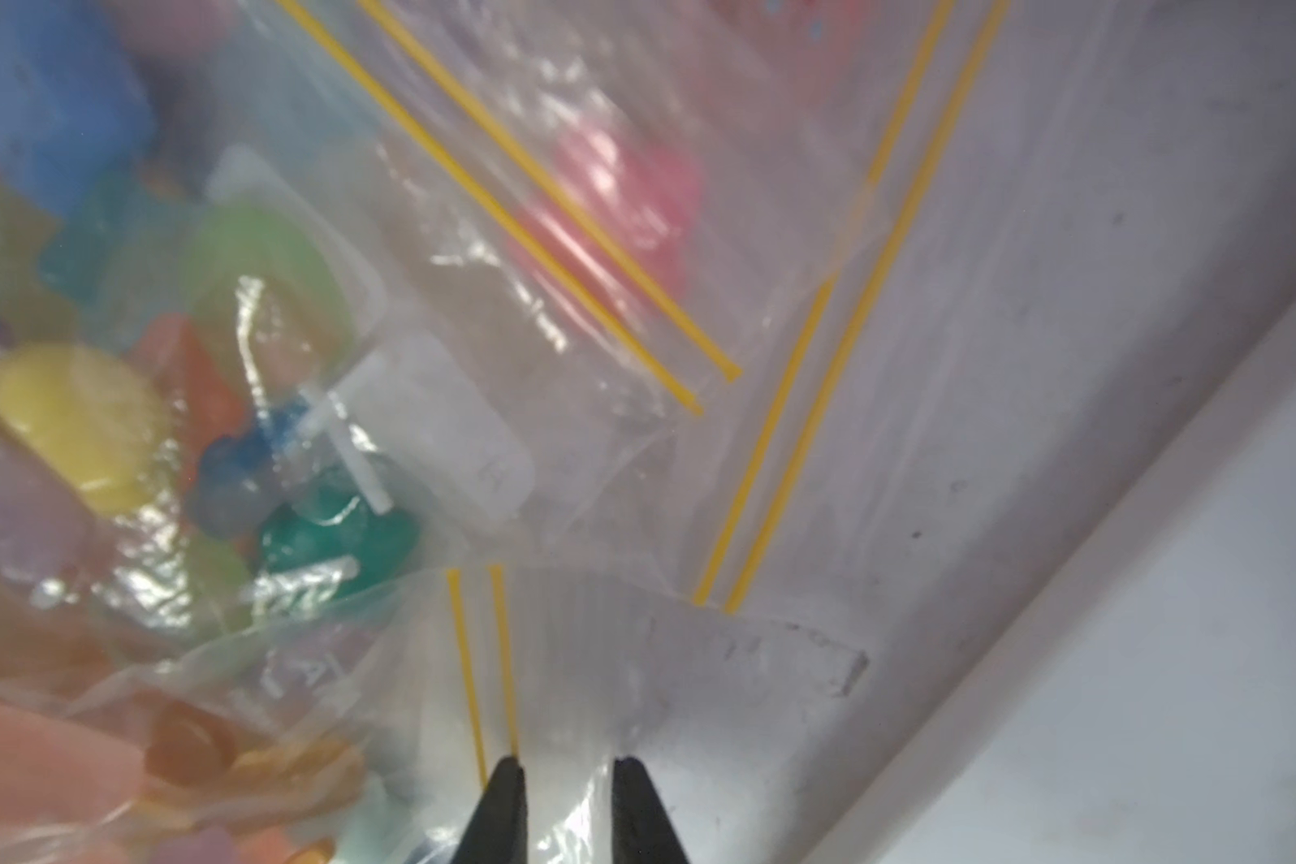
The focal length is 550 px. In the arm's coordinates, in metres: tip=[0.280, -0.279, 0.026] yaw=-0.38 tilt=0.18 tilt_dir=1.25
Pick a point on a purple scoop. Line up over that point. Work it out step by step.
Purple scoop: pixel (1, 498)
Where the gripper would land: (579, 769)
Error right in the picture ≈ -0.071 m
Error up in the picture ≈ 0.054 m
Picture right, in the arm's axes = (cos(yaw), sin(yaw)) = (cos(-0.38), sin(-0.38)) = (0.929, -0.371)
Picture up, in the arm's axes = (-sin(yaw), cos(yaw)) = (0.371, 0.929)
Move = error right × picture right + error up × picture up = -0.071 × (0.929, -0.371) + 0.054 × (0.371, 0.929) = (-0.046, 0.077) m
Goal = tip + move = (0.280, -0.279) + (-0.046, 0.077) = (0.234, -0.202) m
Distance to move = √((-0.046)² + 0.077²) = 0.090 m
Lined up before moving (within 0.02 m)? 0.090 ≥ 0.02, so no
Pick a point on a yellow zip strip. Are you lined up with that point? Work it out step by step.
Yellow zip strip: pixel (429, 144)
Where the gripper would land: (579, 769)
Error right in the picture ≈ -0.016 m
Error up in the picture ≈ 0.092 m
Picture right, in the arm's axes = (cos(yaw), sin(yaw)) = (cos(-0.38), sin(-0.38)) = (0.929, -0.371)
Picture up, in the arm's axes = (-sin(yaw), cos(yaw)) = (0.371, 0.929)
Move = error right × picture right + error up × picture up = -0.016 × (0.929, -0.371) + 0.092 × (0.371, 0.929) = (0.019, 0.091) m
Goal = tip + move = (0.280, -0.279) + (0.019, 0.091) = (0.299, -0.188) m
Distance to move = √(0.019² + 0.091²) = 0.093 m
Lined up (within 0.02 m)? 0.093 ≥ 0.02, so no
